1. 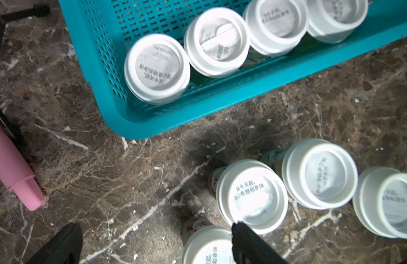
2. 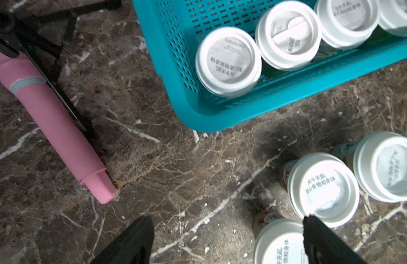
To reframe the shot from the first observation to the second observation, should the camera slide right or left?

left

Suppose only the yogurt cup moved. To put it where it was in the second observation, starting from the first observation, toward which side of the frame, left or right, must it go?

right

